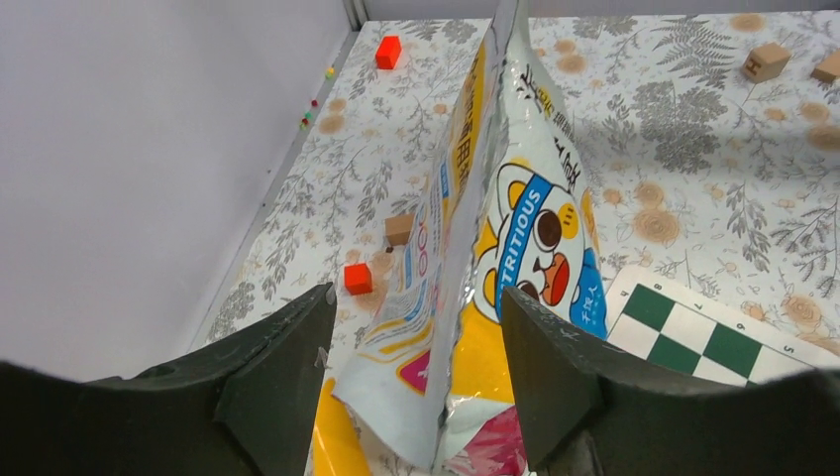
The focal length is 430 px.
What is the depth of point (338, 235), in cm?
52.4
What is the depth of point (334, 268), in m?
0.501
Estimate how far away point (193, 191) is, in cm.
47.9
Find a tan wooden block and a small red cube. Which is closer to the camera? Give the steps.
Tan wooden block: at (768, 59), depth ≈ 50.3 cm
Small red cube: at (389, 50), depth ≈ 66.2 cm
Compare the depths: 50.3 < 66.2
Closer: tan wooden block
